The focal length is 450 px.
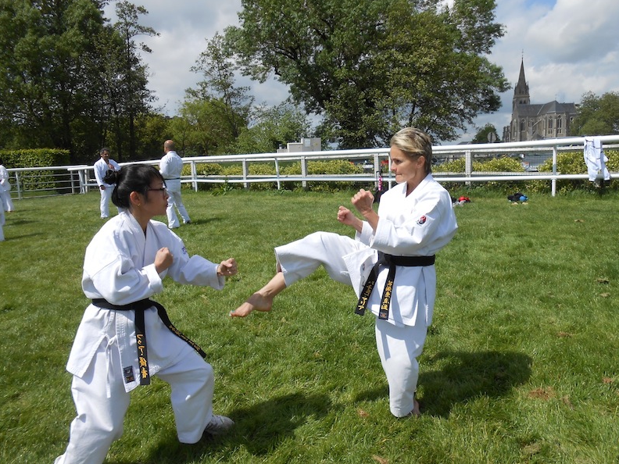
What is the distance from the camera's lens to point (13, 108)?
1320 inches

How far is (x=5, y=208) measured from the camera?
16.5m

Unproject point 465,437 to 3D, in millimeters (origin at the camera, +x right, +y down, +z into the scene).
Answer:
(983, 1294, 2844)

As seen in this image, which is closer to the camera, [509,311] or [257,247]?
[509,311]

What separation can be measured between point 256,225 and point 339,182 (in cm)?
687

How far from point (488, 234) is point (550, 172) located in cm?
722

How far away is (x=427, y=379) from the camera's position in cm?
357

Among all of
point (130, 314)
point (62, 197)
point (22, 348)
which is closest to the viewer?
point (130, 314)

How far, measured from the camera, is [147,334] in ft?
8.56

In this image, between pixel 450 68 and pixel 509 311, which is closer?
pixel 509 311

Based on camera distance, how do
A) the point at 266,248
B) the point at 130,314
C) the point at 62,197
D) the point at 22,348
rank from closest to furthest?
the point at 130,314, the point at 22,348, the point at 266,248, the point at 62,197

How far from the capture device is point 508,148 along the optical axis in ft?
41.2

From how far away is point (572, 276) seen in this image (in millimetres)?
5608

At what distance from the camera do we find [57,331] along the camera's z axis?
4903 mm

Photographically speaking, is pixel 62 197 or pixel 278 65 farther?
pixel 278 65

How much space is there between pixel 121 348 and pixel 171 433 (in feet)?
3.00

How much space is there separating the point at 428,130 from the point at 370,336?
3293cm

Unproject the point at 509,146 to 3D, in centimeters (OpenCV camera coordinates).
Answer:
(551, -236, 1244)

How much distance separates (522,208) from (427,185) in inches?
341

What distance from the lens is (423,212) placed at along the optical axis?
9.25ft

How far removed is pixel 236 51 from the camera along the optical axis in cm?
3698

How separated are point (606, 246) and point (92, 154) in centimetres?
3925

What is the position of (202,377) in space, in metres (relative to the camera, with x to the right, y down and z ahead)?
(-0.64, 0.86, 2.67)
